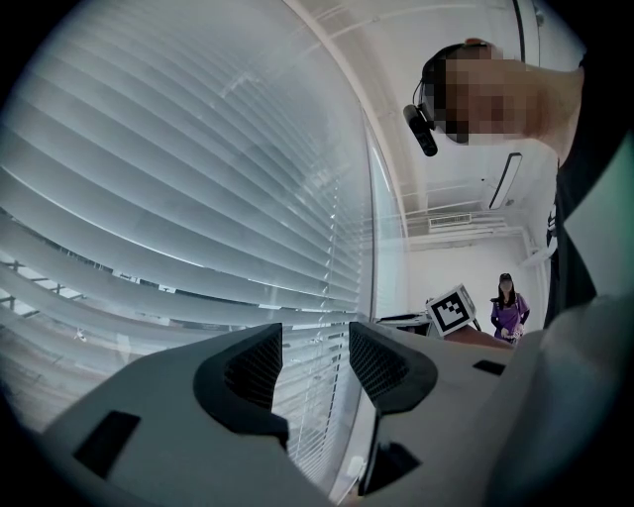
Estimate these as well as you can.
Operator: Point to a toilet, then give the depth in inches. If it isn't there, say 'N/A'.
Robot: N/A
Operator: If I'm looking through this camera, how far away is the spot at (296,278), in inches? Round it. Reply in plain English.
Robot: It's 7 in away.
Operator: Say how far the spot at (452,256) is from the blinds located at (198,198). Give it in inches. Round it. Reply in plain English. If it isn't there, say 'N/A'.
Robot: ~154 in
